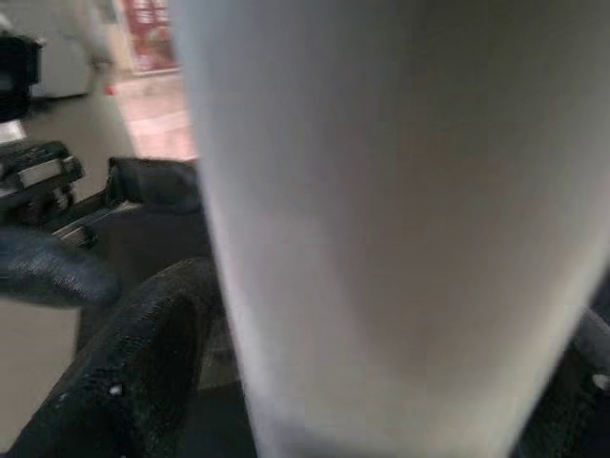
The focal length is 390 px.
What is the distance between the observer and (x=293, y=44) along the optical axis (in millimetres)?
43

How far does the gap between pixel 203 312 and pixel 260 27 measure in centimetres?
5.5

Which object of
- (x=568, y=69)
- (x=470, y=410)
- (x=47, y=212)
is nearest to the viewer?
(x=568, y=69)

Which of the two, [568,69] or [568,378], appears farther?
[568,378]

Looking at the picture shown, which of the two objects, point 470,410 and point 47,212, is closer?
point 470,410

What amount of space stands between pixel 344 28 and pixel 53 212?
0.616ft

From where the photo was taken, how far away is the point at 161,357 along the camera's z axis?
66 mm

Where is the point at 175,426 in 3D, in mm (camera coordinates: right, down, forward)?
(-23, 36, 68)

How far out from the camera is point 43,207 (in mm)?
177

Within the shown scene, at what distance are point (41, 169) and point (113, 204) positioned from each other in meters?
0.04

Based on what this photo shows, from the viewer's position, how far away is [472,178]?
0.04m

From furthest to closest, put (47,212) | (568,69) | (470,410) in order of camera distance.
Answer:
(47,212), (470,410), (568,69)

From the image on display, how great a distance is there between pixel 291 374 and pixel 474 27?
0.174 feet

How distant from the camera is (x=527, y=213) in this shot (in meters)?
0.05

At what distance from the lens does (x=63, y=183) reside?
18.5 cm

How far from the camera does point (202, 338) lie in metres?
0.08

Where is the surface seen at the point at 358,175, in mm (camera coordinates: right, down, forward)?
(7, -6, 47)

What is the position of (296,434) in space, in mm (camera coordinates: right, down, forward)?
(-1, 36, 67)

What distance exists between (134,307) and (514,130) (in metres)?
0.06

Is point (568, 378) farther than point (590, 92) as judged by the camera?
Yes

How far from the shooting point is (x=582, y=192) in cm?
4.9

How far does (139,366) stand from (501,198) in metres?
0.06

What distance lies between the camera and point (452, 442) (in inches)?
2.48
